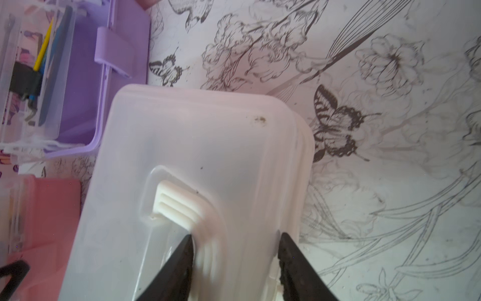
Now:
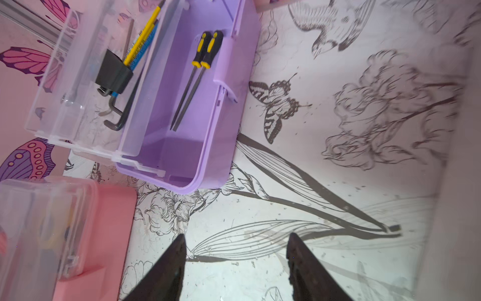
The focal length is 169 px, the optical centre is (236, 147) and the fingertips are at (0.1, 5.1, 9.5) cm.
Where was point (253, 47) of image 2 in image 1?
[145, 35]
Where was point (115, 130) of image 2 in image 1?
[38, 126]
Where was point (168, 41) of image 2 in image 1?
[69, 44]
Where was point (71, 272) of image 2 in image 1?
[21, 248]
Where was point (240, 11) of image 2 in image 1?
[113, 7]
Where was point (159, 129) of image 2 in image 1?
[85, 121]
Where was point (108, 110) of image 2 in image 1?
[31, 113]
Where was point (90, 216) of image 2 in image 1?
[30, 203]
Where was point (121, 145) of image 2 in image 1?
[42, 133]
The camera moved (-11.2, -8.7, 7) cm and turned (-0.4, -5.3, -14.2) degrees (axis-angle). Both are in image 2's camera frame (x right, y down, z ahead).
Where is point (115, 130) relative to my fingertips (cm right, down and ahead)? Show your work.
Same point in image 1: (38, 126)
Lens distortion: small
With the camera's turn undone = (38, 126) rotated by (0.4, 5.3, 14.2) degrees = (81, 85)
Parallax in y = 85 - 130 = -45 px
Pixels from centre = 85 - 147 = -62 px
Depth = (focal length * move down - pixels from centre * move ahead) / parallax = (169 * (-8.7) - (-62) * 7) / (-45) = (-1470.3 - (-434)) / (-45) = -1036.3 / (-45) = 23.0 cm
Right of the camera = (x - centre x) * depth / focal length = (115 - 236) * 23.0 / 169 = -16.5 cm
Down from the camera = (y - centre y) * depth / focal length = (130 - 147) * 23.0 / 169 = -2.3 cm
Offset = (right, down, depth) - fingertips = (-16.5, -2.3, 23.0) - (0.1, 5.1, 9.5) = (-16.6, -7.4, 13.5) cm
If I closed now, would that point be between the fingertips? no
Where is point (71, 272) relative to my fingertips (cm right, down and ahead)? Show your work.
Same point in image 1: (21, 248)
Lens distortion: small
With the camera's turn undone = (21, 248) rotated by (0.4, 5.3, 14.2) degrees = (43, 188)
Parallax in y = 188 - 272 = -84 px
Pixels from centre = 188 - 147 = 41 px
Depth = (focal length * move down - pixels from centre * move ahead) / parallax = (169 * (-8.7) - 41 * 7) / (-84) = (-1470.3 - 287) / (-84) = -1757.3 / (-84) = 20.9 cm
Right of the camera: about -20.4 cm
Down from the camera: about 14.4 cm
Offset = (right, down, depth) - fingertips = (-20.4, 14.4, 20.9) - (0.1, 5.1, 9.5) = (-20.5, 9.3, 11.4) cm
If I closed now, would that point be between the fingertips? no
